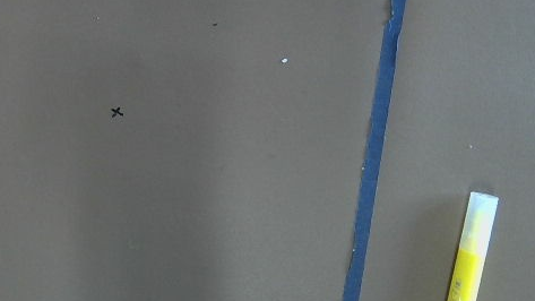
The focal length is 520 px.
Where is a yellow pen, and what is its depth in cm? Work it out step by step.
Position in the image: (465, 285)
Endpoints: (450, 283), (477, 289)
Apparent size = sqrt((477 - 450)^2 + (289 - 283)^2) = 28 px
Real size: about 1.7 cm
Distance = focal length * real size / apparent size = 520 * 1.7 / 28 = 31.6 cm
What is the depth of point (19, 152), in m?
0.349
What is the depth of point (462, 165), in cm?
32.4
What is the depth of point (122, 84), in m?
0.341
